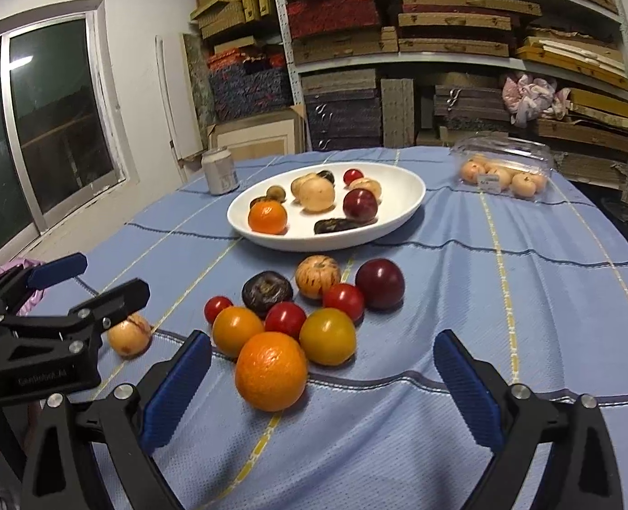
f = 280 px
I'd like the distance from the camera to the spot at (377, 377). (in centimetres) Format: JSON
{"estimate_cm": 16.6}

I'd like the distance from the camera to the spot at (551, 334). (in centimetres) Format: JSON
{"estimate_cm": 15.0}

I'd like the distance from the camera to the spot at (273, 126). (in centimetres) Format: JSON
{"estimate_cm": 136.6}

I'd like the distance from the camera to the spot at (161, 216). (in centimetres) Format: JSON
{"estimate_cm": 48.9}

I'd like the distance from the camera to the spot at (529, 111). (in centimetres) Format: JSON
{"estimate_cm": 81.1}

I'd like the distance from the camera to the spot at (438, 43). (in centimetres) Format: JSON
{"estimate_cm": 89.7}

I want to know how far the spot at (263, 259) is from the camera. (in centimetres) Format: JSON
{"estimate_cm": 30.8}

Work out how far the spot at (551, 334) is from the spot at (161, 216). (in centimetres) Format: JSON
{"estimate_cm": 60.4}

